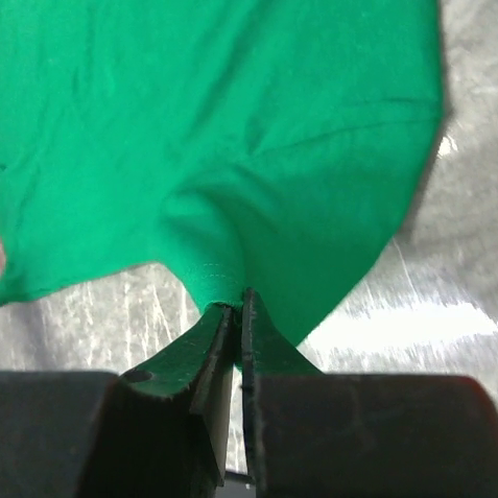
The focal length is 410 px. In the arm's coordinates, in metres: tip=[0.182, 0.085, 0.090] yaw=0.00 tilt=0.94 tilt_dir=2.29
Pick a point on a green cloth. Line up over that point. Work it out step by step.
Green cloth: pixel (240, 143)
Going straight down, the gripper lands at: (350, 260)
Gap right in the picture ≈ -0.080 m
Gap up in the picture ≈ 0.059 m
Picture right, in the arm's axes = (cos(yaw), sin(yaw)) = (cos(0.00), sin(0.00)) = (1.000, 0.000)
Picture up, in the arm's axes = (-sin(yaw), cos(yaw)) = (0.000, 1.000)
Move = gap right × picture right + gap up × picture up = -0.080 × (1.000, 0.000) + 0.059 × (0.000, 1.000) = (-0.080, 0.059) m
Target = tip + move = (0.182, 0.085) + (-0.080, 0.059) = (0.102, 0.144) m
Length of the move = √((-0.080)² + 0.059²) = 0.099 m
Lined up already (within 0.02 m)? 0.099 ≥ 0.02, so no
